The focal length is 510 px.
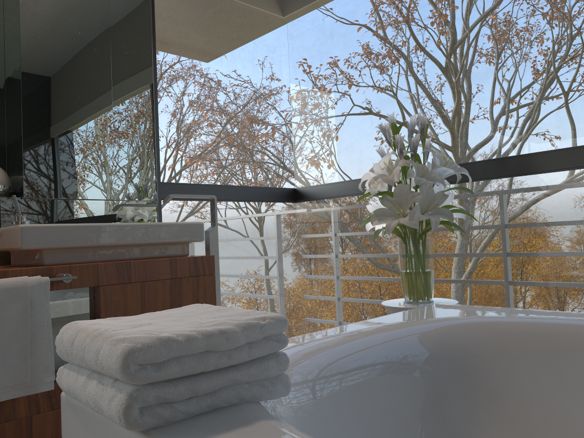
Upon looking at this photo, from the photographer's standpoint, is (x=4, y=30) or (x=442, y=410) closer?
(x=442, y=410)

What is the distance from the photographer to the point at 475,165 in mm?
2360

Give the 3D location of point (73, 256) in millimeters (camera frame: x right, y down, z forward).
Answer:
(-813, 158, 1885)

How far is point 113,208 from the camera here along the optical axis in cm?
237

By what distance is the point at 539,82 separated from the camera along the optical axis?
13.2 ft

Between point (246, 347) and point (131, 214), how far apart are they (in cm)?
177

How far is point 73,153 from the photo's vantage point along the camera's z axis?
2.24 m

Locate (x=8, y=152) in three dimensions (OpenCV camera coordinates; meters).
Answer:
(-1.26, -0.27, 2.25)

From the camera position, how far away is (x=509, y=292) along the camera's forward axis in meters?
5.65

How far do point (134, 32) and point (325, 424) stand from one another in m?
2.15

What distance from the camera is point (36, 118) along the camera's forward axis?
2.15m

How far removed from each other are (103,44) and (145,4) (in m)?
0.36

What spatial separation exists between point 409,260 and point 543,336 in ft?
2.23

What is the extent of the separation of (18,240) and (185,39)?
24.8 ft

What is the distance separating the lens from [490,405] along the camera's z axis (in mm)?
1355

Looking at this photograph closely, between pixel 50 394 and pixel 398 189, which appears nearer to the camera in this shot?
pixel 50 394

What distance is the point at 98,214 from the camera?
2.32 metres

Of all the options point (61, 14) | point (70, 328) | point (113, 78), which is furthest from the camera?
point (113, 78)

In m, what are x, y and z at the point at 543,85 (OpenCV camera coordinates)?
(6.72, -3.44, 13.52)

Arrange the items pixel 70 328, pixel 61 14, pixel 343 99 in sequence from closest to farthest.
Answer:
pixel 70 328
pixel 61 14
pixel 343 99

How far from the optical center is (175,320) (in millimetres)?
898

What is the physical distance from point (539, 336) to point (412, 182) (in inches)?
35.5

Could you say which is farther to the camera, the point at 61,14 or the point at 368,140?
the point at 368,140
